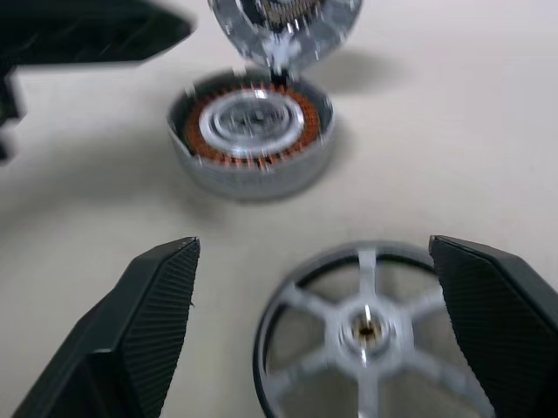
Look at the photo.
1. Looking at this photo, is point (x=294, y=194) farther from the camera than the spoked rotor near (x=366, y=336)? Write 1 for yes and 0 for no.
1
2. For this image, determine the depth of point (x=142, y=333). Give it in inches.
2.5 inches
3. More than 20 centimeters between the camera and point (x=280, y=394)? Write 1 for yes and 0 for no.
0
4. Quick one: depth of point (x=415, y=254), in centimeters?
16.6 centimeters
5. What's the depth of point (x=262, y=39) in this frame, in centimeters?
21.3 centimeters
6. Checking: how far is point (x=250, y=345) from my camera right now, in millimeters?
142 millimeters
